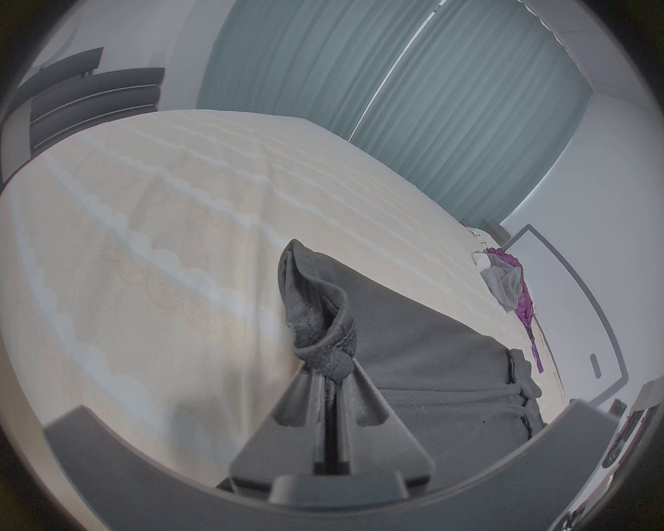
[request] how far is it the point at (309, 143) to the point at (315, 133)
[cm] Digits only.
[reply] 30.5
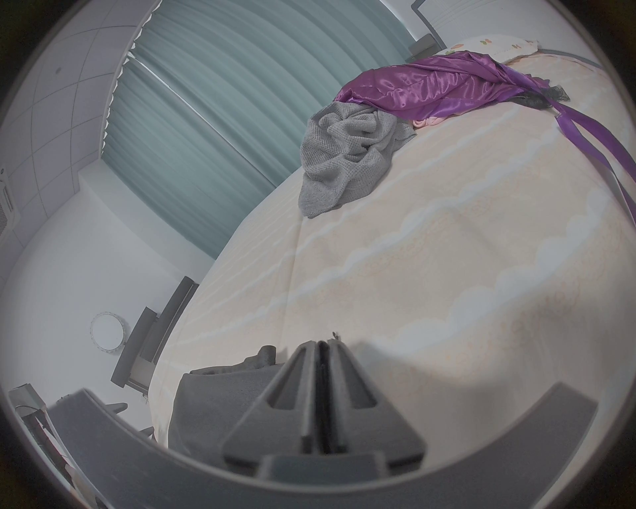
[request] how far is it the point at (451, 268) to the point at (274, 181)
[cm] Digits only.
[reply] 166.9
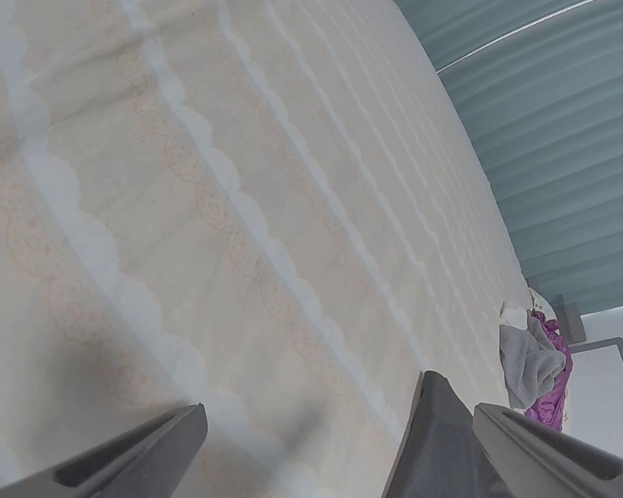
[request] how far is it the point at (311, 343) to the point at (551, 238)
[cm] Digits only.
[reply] 181.8
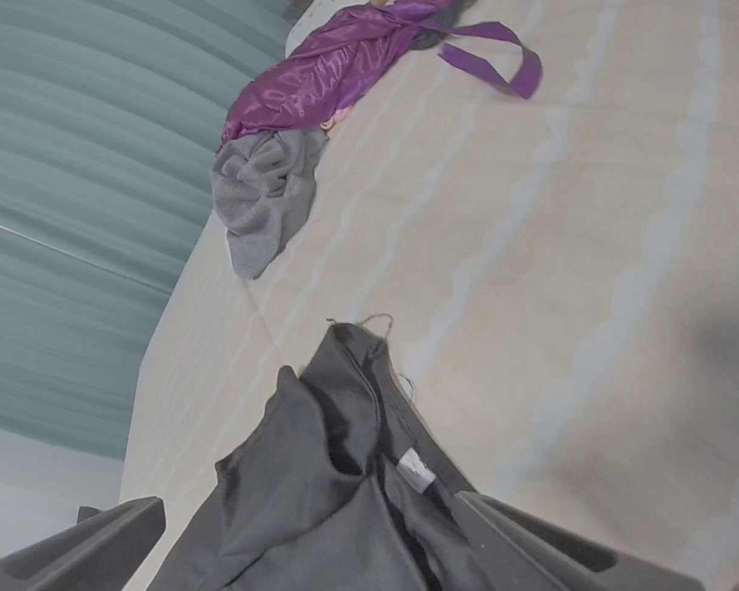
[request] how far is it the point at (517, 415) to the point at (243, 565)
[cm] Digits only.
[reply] 21.7
